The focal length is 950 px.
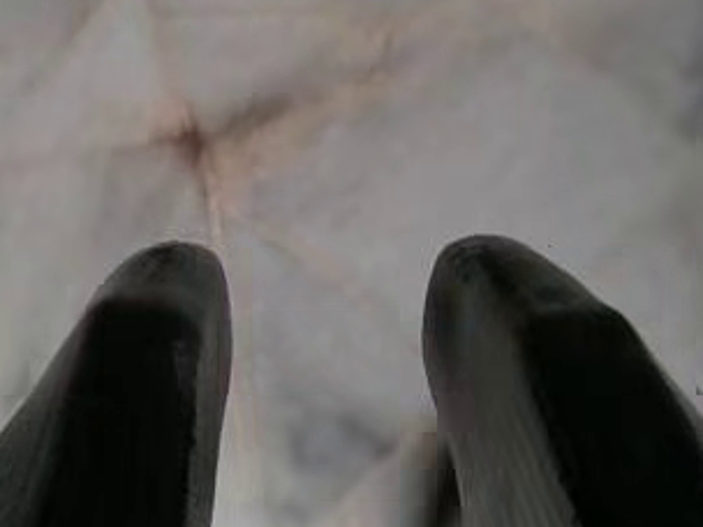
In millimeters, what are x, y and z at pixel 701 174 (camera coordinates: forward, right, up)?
(695, 248, 64)

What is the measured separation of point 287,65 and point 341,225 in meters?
0.125

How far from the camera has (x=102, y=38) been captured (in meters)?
0.689

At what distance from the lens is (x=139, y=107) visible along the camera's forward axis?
68.4cm

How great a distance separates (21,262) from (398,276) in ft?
0.907

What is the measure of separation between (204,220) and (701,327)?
360 mm

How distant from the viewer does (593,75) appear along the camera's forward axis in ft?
2.288

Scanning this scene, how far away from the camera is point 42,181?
680 mm

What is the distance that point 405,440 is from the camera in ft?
2.209

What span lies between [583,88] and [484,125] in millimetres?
77

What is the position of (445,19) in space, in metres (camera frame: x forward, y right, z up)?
(0.695, 0.068, 0.180)

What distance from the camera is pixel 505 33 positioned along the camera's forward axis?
2.285 feet

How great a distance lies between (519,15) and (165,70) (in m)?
0.265

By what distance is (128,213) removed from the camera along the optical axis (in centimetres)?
67.9

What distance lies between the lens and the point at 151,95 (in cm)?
68.5

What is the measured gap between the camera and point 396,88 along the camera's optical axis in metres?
0.690

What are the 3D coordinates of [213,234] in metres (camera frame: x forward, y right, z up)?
(0.679, -0.101, 0.021)
